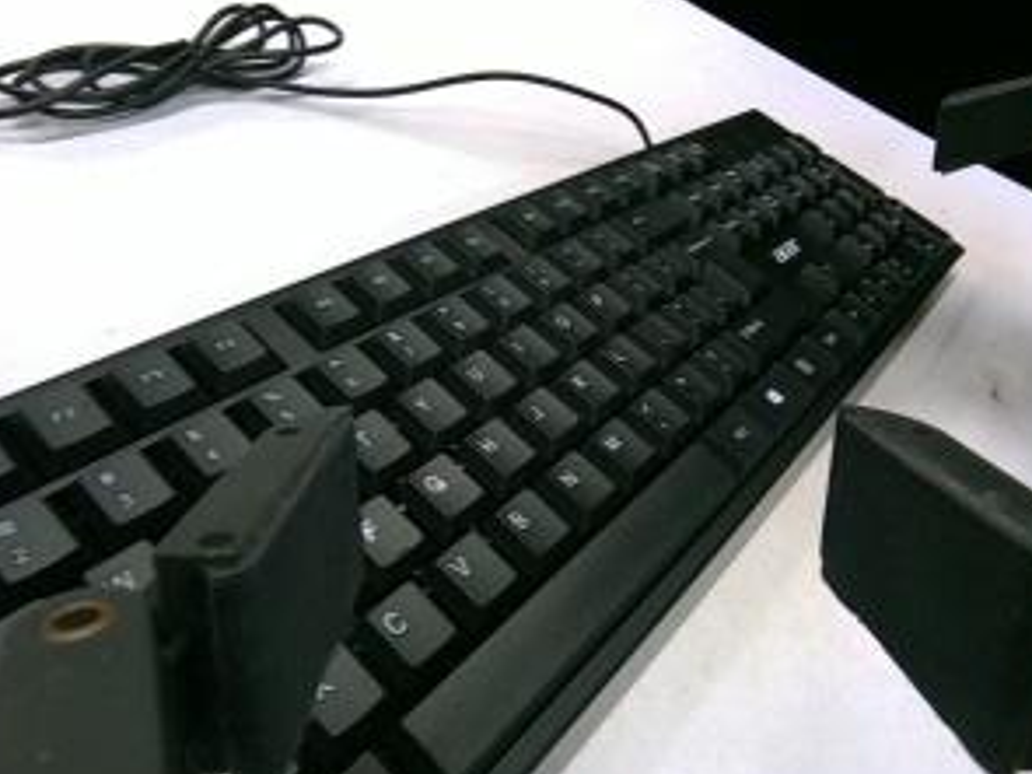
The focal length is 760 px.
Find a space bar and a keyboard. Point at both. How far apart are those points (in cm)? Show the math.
Space bar: pixel (460, 726), depth: about 14.0 cm
Keyboard: pixel (592, 355), depth: about 22.0 cm
Difference across the image: about 8.0 cm
Depth difference = 22.0 - 14.0 = 8.0 cm
Total distance = sqrt(difference across the image^2 + depth difference^2) = sqrt(8.0^2 + 8.0^2) = 11.3 cm
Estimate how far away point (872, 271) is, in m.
0.314
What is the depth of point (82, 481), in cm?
14.7
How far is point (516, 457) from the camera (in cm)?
18.4
